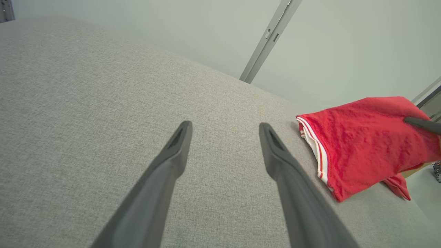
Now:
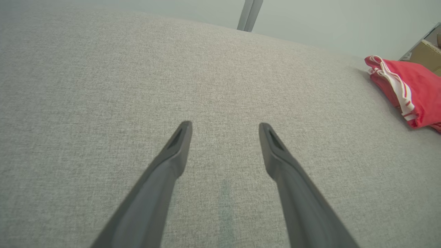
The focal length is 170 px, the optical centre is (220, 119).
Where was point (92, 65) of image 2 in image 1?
[135, 78]
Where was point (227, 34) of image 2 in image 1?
[230, 80]
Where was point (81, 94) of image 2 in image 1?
[125, 93]
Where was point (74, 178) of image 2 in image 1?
[112, 140]
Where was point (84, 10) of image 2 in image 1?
[133, 41]
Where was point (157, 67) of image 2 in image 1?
[177, 90]
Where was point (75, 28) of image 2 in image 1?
[126, 52]
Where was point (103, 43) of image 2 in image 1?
[143, 66]
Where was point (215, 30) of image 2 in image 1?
[221, 76]
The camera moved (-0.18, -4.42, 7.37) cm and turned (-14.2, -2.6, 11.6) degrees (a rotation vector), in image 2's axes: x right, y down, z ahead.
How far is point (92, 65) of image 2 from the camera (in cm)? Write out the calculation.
Same point in image 1: (135, 78)
Lens distortion: small
Corrected for the turn = (135, 78) rotated by (14.2, 2.6, -11.6) degrees = (127, 51)
Shift in x = 127 - 92 = 35 px
Pixels from centre = 127 - 220 = -93 px
Depth = (focal length × move right - pixels from centre × move ahead) / shift = (170 × (-0.18) - (-93) × 7.37) / 35 = (-30.6 - (-685.41)) / 35 = 654.81 / 35 = 18.7 cm
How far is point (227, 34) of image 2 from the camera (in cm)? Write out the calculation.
Same point in image 1: (230, 80)
Lens distortion: small
Corrected for the turn = (230, 80) rotated by (14.2, 2.6, -11.6) degrees = (226, 30)
Shift in y = 30 - 34 = -4 px, too small to triangulate
Estimated depth ≈ 32.0 cm
